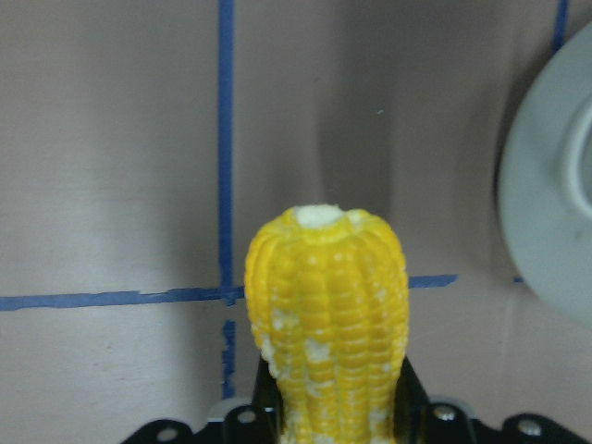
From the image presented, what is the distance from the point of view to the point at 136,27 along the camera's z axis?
27.2cm

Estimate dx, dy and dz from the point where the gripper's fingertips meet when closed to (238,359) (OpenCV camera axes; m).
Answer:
(-0.059, 0.048, 0.175)

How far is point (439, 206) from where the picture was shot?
33.4cm

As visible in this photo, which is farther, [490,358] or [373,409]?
[490,358]

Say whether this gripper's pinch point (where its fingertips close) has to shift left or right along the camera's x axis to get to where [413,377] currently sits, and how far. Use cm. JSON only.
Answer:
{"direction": "right", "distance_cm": 2.1}

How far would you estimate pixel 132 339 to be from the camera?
317 millimetres

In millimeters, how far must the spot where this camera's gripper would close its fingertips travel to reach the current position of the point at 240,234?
170

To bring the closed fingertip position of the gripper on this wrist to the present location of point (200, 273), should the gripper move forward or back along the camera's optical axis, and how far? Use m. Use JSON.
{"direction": "forward", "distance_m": 0.155}

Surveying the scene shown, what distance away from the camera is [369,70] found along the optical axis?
30.2 centimetres

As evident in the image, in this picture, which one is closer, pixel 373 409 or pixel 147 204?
pixel 373 409

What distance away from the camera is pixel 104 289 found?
12.04 inches

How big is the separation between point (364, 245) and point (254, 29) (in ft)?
0.72

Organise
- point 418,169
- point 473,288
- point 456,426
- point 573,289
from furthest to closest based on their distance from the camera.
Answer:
point 473,288
point 418,169
point 573,289
point 456,426

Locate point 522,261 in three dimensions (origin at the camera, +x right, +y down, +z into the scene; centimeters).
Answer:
(15.8, 2.7, 30.3)

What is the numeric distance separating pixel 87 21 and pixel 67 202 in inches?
4.57

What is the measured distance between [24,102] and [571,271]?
35.6 centimetres

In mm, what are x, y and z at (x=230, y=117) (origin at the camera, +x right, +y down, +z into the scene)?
(-46, -73, 294)

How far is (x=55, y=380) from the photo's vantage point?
1.030 ft

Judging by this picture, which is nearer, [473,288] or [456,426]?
[456,426]

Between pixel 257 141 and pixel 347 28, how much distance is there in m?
0.10

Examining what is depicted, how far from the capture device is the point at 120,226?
29.8 centimetres

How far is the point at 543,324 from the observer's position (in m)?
0.38

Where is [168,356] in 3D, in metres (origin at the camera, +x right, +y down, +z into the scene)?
(-0.098, 0.101, 0.325)

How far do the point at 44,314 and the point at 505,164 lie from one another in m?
0.34

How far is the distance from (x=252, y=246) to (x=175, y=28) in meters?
0.21

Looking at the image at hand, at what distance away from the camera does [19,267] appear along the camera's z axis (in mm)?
293

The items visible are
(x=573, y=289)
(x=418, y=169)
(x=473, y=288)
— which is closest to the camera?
(x=573, y=289)
